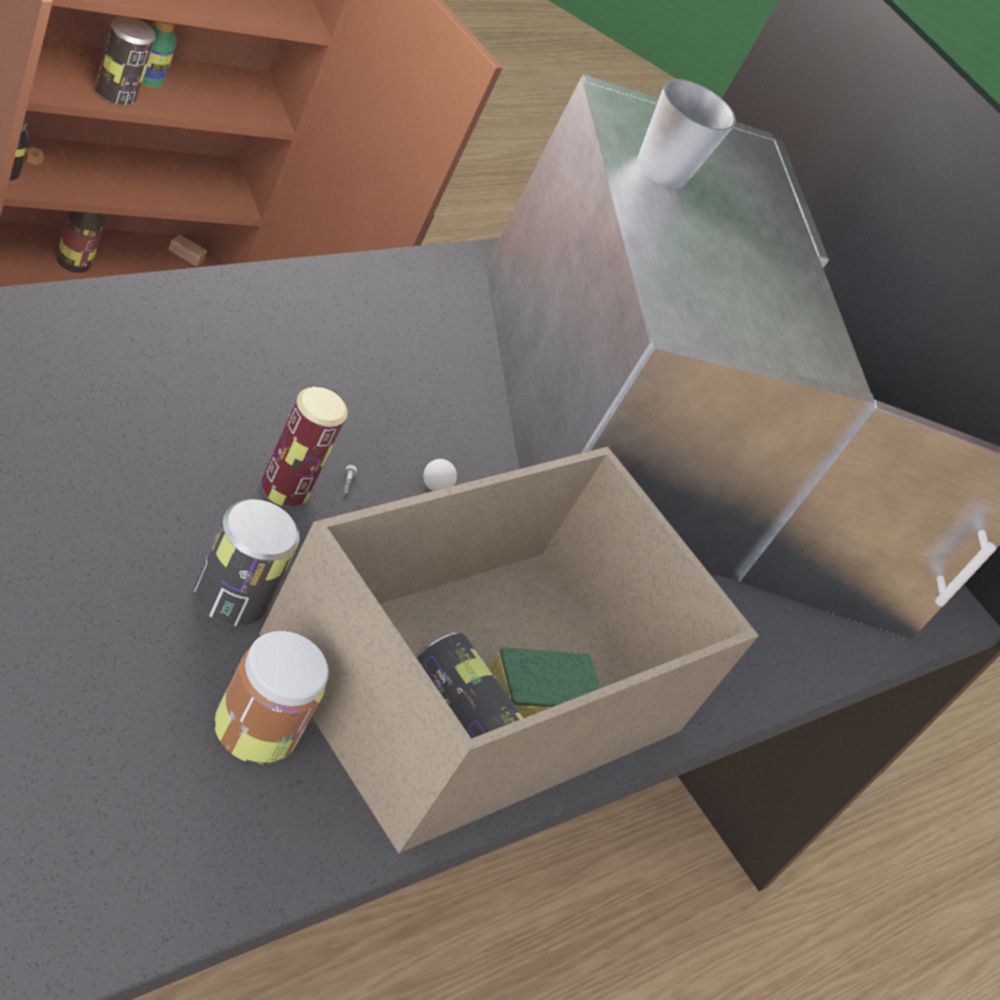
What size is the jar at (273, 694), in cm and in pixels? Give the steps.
Physical span ≈ 12.3 cm
Edge pixels: (242, 758), (302, 637)
Apparent span = √((302 − 242)² + (758 − 637)²) = 135 px
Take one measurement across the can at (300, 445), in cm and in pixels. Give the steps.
Physical span ≈ 5.2 cm
Edge pixels: (280, 436), (326, 458)
Apparent span = √((326 − 280)² + (458 − 436)²) = 51 px
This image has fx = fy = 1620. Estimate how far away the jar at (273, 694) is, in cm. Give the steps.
Distance = focal length × physical span / apparent span = 1620 × 12.3 / 135 = 147.6 cm
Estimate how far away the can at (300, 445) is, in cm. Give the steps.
Distance = focal length × physical span / apparent span = 1620 × 5.2 / 51 = 165.2 cm
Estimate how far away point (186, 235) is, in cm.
295.8
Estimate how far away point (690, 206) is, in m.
1.84
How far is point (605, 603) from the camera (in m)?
1.75
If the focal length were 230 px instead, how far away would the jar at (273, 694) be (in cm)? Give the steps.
Distance = focal length × physical span / apparent span = 230 × 12.3 / 135 = 21.0 cm
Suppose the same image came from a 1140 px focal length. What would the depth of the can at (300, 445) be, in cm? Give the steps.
Distance = focal length × physical span / apparent span = 1140 × 5.2 / 51 = 116.2 cm
